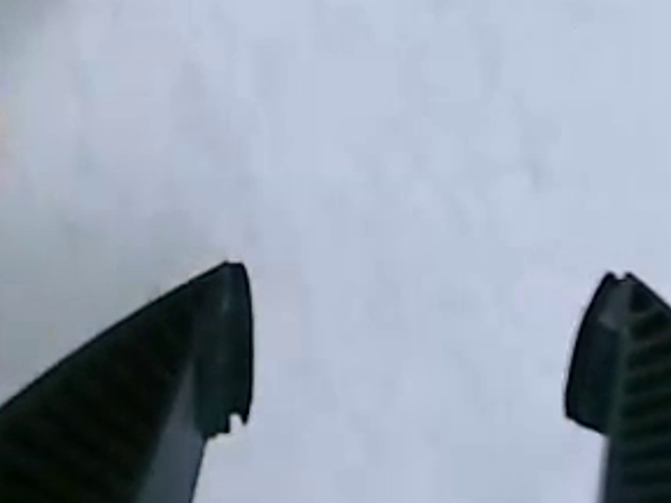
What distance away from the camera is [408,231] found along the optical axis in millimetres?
223

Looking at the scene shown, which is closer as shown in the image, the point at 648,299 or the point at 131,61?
the point at 648,299

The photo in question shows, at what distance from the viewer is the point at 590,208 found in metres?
0.22

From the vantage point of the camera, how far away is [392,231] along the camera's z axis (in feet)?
0.73

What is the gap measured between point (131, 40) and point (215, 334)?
0.12m

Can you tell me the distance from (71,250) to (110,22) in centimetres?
5.2

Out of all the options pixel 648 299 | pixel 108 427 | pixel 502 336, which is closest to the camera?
pixel 108 427

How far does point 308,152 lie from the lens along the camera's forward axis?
22.6 cm

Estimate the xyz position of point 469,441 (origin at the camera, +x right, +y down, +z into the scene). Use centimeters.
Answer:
(2.8, 3.9, 22.0)

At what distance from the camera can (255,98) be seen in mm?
228

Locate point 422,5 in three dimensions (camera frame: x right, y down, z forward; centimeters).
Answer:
(1.9, -5.4, 22.6)

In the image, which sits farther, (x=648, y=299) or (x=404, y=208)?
(x=404, y=208)

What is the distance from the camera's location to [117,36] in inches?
9.08

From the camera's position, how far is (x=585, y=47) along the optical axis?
223 mm

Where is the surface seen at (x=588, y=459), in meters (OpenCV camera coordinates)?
(0.051, 0.042, 0.218)

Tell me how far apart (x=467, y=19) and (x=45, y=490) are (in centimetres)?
15.7

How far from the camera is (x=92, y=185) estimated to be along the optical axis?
0.23 m

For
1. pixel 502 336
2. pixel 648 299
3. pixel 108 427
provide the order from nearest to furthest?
pixel 108 427, pixel 648 299, pixel 502 336

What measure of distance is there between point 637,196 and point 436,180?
0.04 m

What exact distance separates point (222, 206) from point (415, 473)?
6.9cm

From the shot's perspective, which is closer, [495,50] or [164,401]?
[164,401]

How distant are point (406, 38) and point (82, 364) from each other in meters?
0.13

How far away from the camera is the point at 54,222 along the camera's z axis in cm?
22.9
